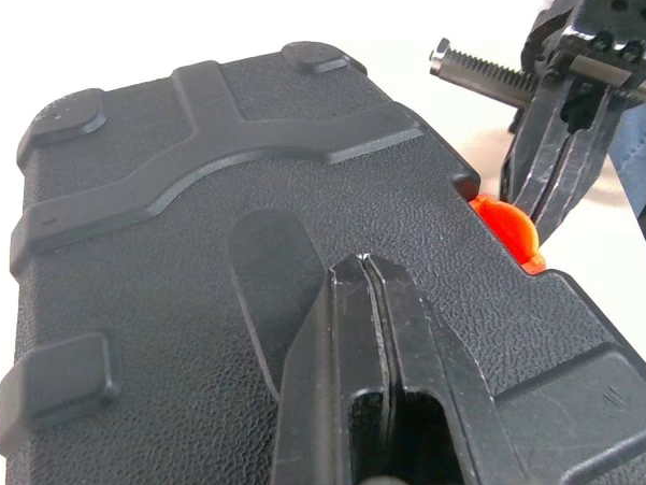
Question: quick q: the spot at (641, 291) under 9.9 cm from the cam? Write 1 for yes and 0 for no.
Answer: 0

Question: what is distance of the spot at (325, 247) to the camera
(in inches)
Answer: The depth is 4.4 in.

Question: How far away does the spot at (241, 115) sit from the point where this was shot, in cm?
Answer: Roughly 13.3 cm from the viewpoint.

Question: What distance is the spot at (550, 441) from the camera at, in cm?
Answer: About 7.9 cm.

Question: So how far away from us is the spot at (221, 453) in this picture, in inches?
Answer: Its depth is about 3.1 in.

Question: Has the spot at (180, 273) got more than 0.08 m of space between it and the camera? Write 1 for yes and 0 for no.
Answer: 1

